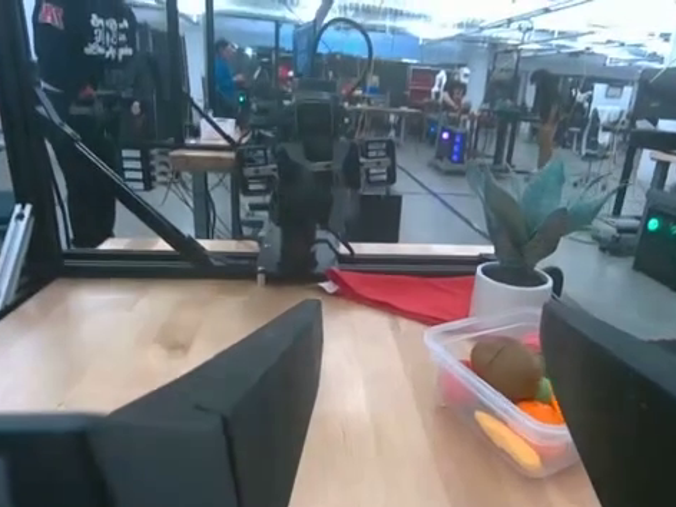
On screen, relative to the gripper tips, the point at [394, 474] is lower.
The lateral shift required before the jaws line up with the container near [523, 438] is 0.10 metres right.
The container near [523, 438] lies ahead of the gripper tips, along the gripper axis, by 0.19 metres.
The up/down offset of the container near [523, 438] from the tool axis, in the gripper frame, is 0.21 metres down.
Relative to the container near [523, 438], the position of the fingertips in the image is higher.
